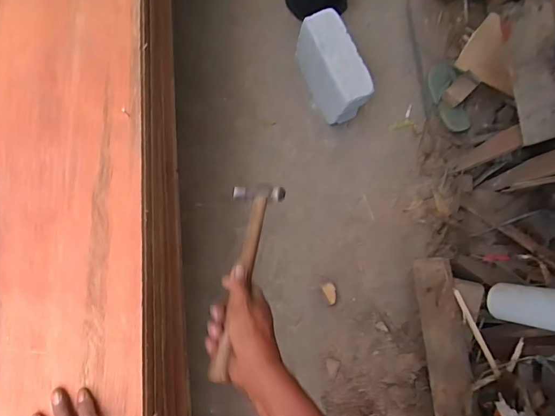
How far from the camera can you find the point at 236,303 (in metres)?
0.457

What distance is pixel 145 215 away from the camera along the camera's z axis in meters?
0.535

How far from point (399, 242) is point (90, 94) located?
95.5 cm

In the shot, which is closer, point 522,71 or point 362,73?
point 522,71

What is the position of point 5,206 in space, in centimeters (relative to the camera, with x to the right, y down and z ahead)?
(-37.8, -0.2, 48.1)

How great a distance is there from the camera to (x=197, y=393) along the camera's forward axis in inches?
42.32

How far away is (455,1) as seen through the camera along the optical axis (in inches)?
56.38

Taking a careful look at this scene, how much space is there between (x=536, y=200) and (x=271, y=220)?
70.4 cm

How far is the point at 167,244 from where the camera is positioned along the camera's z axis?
0.706m

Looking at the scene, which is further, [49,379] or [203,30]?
[203,30]

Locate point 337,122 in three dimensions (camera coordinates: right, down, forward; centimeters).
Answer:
(18.7, -27.2, 123.5)

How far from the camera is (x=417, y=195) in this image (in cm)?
122.2

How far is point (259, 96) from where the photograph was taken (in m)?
1.245

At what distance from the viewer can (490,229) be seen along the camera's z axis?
3.562 feet

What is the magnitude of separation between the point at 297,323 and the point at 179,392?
44.9 cm

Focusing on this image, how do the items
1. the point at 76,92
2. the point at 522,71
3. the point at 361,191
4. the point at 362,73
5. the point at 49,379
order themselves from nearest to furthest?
1. the point at 49,379
2. the point at 76,92
3. the point at 522,71
4. the point at 362,73
5. the point at 361,191

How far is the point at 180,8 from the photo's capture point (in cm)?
127.5

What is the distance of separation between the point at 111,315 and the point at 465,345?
2.733 feet

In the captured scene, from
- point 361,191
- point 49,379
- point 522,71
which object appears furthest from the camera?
point 361,191

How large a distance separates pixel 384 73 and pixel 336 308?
794mm

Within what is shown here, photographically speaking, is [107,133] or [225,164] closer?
[107,133]

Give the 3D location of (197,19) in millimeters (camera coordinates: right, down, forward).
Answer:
(-277, -649, 1278)

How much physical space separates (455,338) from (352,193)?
50.5 cm
